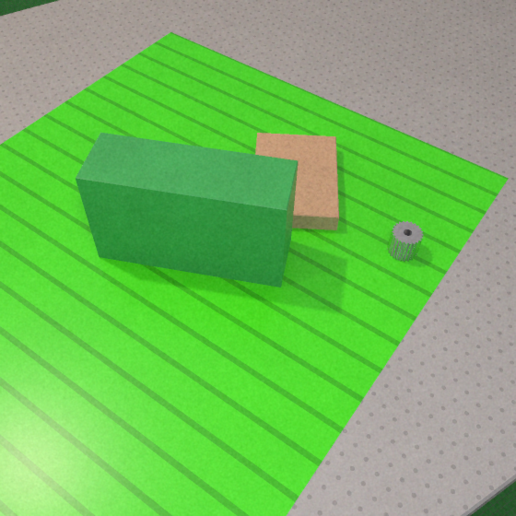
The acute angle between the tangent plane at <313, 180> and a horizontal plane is 0 degrees.
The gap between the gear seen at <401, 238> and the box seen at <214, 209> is 3.4 inches.
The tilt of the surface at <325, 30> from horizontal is 0 degrees.
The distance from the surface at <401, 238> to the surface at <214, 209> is 6.6 inches.
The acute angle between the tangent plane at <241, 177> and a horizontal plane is 0 degrees.
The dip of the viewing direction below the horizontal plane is 51 degrees.
